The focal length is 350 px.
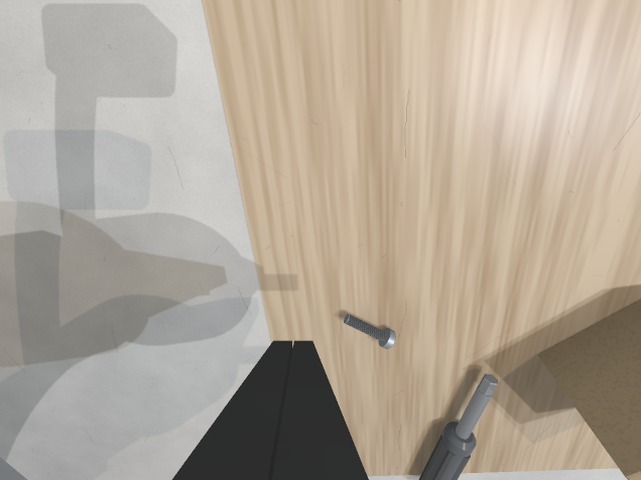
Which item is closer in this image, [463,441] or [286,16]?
[286,16]

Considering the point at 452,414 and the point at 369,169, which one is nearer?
the point at 369,169

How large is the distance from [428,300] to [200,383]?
0.516 feet

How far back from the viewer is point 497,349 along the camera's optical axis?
0.209 metres

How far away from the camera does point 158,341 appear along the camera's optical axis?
0.698 feet

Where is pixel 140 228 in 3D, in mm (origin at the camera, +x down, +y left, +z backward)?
(-6, 92, -178)

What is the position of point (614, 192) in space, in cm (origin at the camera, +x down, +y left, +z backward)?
(-2.2, -13.9, -16.3)

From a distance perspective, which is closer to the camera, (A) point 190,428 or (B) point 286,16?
(B) point 286,16

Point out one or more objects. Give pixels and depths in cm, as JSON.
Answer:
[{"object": "bolt", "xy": [381, 334], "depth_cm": 19.6}, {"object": "screwdriver", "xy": [459, 438], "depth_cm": 22.4}]

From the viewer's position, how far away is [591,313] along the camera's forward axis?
19.6 centimetres

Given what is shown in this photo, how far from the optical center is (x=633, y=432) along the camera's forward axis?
0.509 ft

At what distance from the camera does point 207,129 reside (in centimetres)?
15.5

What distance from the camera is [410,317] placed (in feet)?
0.654

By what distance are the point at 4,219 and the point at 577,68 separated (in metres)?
0.274

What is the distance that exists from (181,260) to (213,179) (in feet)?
0.165

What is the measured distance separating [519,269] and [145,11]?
0.208 metres

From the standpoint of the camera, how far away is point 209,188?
0.167 meters

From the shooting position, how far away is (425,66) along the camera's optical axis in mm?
141
